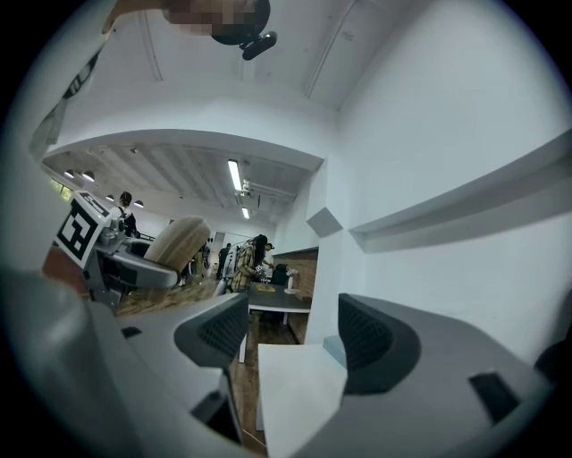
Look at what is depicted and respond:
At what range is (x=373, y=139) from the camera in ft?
2.424

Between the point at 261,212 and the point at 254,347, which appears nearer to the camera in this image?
the point at 254,347

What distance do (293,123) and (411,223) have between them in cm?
132.9

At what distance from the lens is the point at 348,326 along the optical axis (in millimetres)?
72

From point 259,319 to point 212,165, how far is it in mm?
3780

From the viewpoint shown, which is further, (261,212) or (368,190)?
(261,212)

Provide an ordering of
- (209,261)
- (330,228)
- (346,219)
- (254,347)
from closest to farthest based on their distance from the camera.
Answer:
(346,219), (330,228), (254,347), (209,261)

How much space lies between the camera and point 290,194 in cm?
326.2

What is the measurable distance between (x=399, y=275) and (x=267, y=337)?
6.541 feet

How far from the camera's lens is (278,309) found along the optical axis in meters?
1.217

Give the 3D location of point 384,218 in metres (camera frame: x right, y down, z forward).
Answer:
(0.496, -0.045, 0.622)

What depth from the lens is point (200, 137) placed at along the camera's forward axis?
0.990 metres

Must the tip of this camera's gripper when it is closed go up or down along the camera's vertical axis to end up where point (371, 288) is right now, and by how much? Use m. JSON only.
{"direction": "down", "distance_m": 0.340}

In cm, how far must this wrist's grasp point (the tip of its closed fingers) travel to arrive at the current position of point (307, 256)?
206.2

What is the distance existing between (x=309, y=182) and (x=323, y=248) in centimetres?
154.9

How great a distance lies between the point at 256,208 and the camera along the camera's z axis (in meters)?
4.487

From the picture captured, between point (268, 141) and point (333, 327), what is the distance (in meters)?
1.496

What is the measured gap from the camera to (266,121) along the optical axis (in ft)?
3.595

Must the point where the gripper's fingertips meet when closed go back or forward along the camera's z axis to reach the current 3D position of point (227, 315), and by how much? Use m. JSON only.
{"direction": "back", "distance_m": 0.039}

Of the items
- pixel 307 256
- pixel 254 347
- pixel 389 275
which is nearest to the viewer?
pixel 389 275

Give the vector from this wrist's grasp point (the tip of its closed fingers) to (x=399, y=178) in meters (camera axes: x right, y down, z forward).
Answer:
(0.535, -0.288, 0.414)

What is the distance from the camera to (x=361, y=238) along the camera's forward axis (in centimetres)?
91.7

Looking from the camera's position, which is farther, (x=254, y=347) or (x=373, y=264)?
(x=254, y=347)

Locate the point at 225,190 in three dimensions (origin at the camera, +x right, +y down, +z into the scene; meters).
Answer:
(-2.174, -1.218, 4.186)

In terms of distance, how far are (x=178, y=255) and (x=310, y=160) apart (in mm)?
1275

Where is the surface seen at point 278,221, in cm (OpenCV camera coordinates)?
(-45.3, -22.1, 508.5)

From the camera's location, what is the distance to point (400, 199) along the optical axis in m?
0.507
